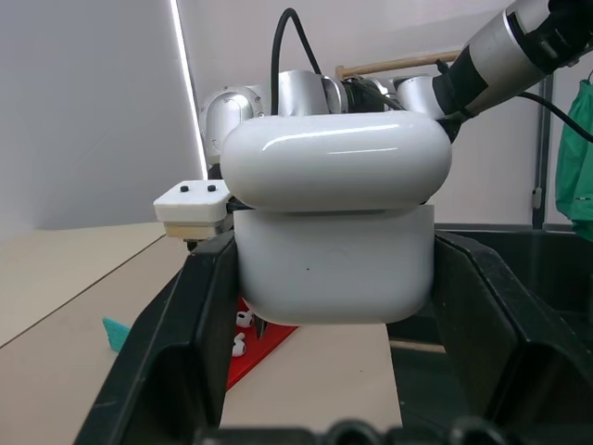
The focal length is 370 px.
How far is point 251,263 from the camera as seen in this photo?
3.50 inches

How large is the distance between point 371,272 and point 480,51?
28.8 cm

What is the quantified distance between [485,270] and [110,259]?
2.018 feet

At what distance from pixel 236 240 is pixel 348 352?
0.219 metres

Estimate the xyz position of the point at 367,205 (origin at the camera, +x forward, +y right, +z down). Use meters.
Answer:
(0.080, 0.016, -0.004)

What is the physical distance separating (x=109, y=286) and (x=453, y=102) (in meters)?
0.457

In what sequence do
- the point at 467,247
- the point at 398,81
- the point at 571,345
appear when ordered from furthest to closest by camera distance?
the point at 398,81 → the point at 467,247 → the point at 571,345

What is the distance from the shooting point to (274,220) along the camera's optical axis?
0.087 metres

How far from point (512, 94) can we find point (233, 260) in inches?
12.31

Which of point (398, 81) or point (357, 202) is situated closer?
point (357, 202)

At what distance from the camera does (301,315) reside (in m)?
0.088

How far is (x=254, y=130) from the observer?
3.05 inches

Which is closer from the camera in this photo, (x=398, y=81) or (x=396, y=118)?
(x=396, y=118)

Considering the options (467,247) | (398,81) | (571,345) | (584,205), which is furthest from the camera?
(584,205)

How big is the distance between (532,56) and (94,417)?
1.095 ft

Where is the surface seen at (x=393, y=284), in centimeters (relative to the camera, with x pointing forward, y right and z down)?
(8.5, 2.3, 1.4)

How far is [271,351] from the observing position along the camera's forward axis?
292mm

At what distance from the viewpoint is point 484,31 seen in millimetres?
293

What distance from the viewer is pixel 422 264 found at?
0.282 ft

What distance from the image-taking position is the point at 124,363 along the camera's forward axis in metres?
0.060

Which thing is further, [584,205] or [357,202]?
[584,205]

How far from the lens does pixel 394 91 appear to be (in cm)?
33.3

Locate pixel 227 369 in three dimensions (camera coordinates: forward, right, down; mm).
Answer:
(79, -15, 32)
